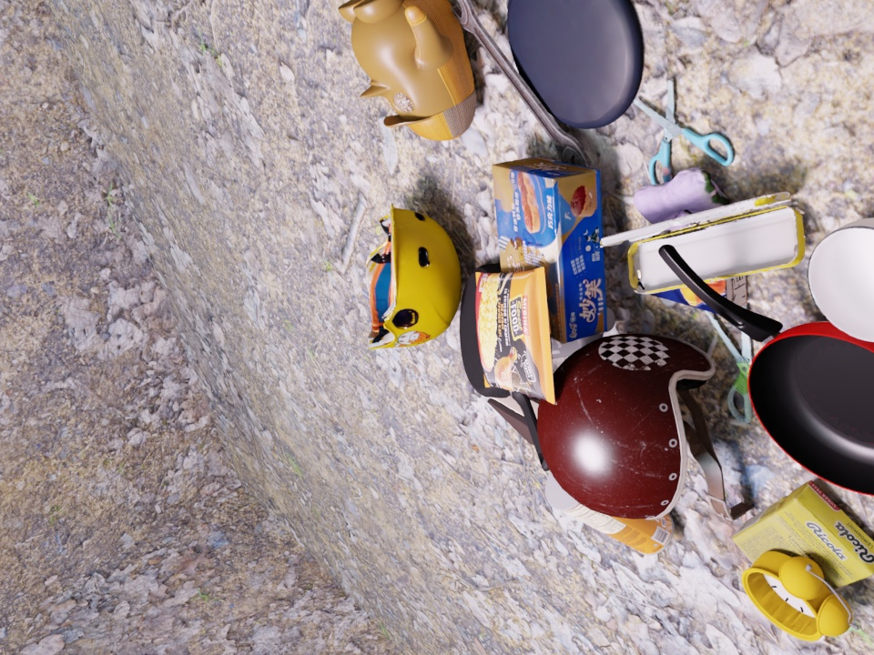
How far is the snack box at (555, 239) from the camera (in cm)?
104.5
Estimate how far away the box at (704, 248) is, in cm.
87.7
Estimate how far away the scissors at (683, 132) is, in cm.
89.3
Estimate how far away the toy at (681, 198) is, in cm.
90.8
